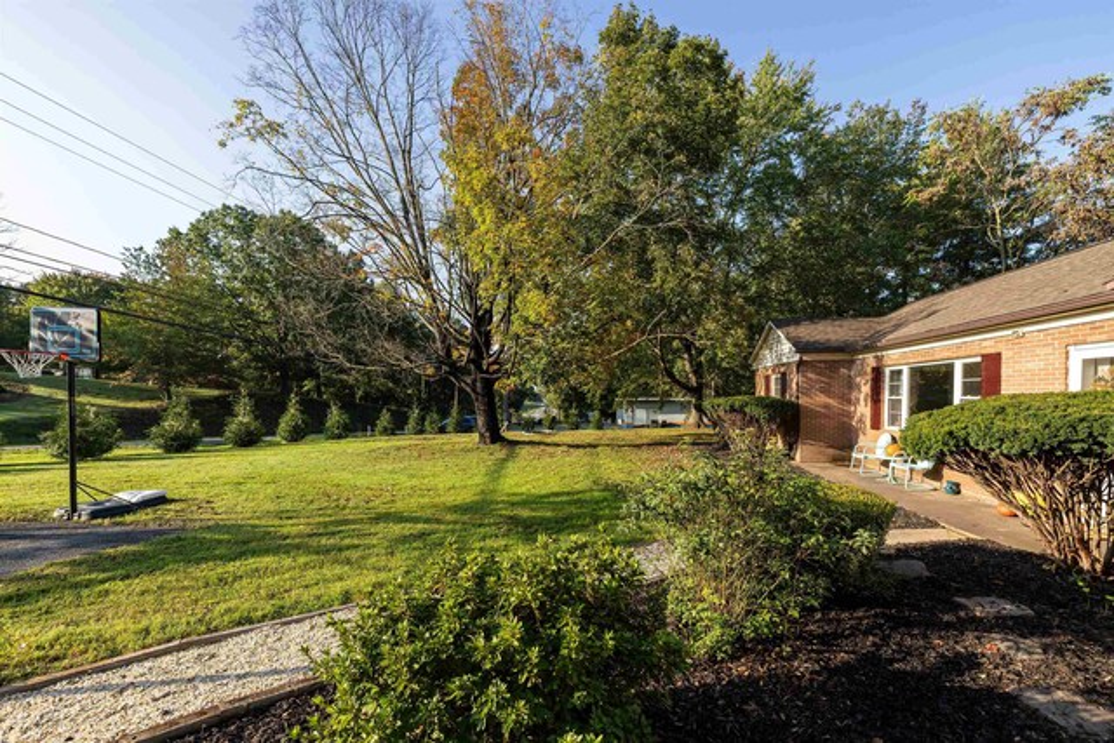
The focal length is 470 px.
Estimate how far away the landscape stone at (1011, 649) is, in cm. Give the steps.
Edge pixels: (984, 645), (1044, 654)
Physical size: about 36.9 cm
Size in pixels = sqrt((1044 - 984)^2 + (654 - 645)^2) = 61 px
Distance = focal length * physical size / size in pixels = 470 * 36.9 / 61 = 284.3 cm
